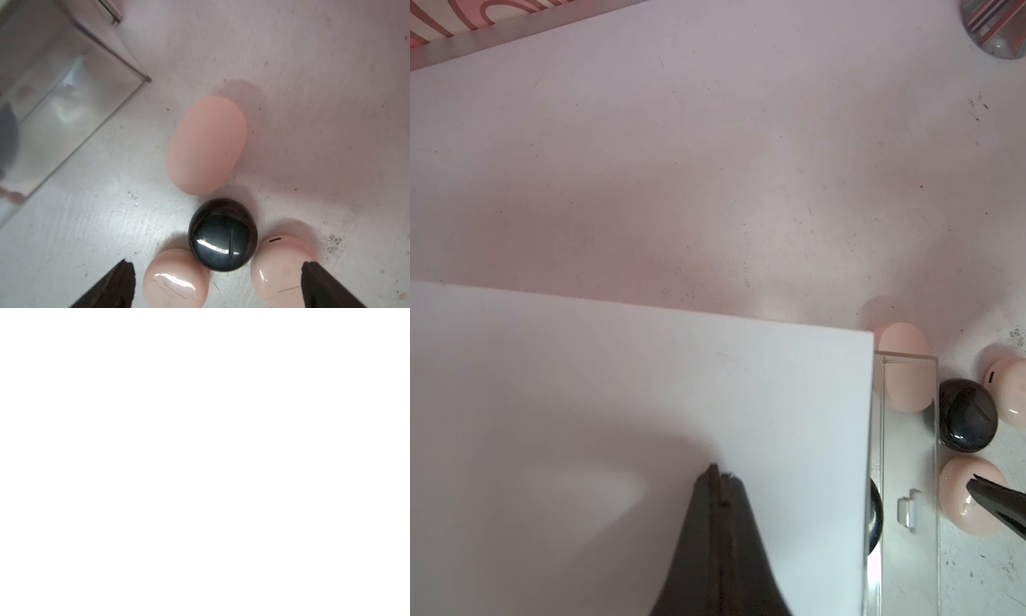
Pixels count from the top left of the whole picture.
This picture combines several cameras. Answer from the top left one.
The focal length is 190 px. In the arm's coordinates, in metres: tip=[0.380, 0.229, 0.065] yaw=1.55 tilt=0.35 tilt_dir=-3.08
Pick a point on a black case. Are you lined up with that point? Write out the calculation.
Black case: pixel (223, 235)
Spot straight below the gripper: (224, 239)
Offset right in the picture ≈ -0.001 m
Offset up in the picture ≈ 0.003 m
Picture right, in the arm's axes = (cos(yaw), sin(yaw)) = (cos(1.55), sin(1.55)) = (0.021, 1.000)
Picture up, in the arm's axes = (-sin(yaw), cos(yaw)) = (-1.000, 0.021)
Move = offset right × picture right + offset up × picture up = -0.001 × (0.021, 1.000) + 0.003 × (-1.000, 0.021) = (-0.003, -0.001) m
New position = tip + move = (0.380, 0.229) + (-0.003, -0.001) = (0.377, 0.228) m
Length of the move = √((-0.003)² + (-0.001)²) = 0.003 m
Lined up (within 0.02 m)? 0.003 < 0.02, so yes
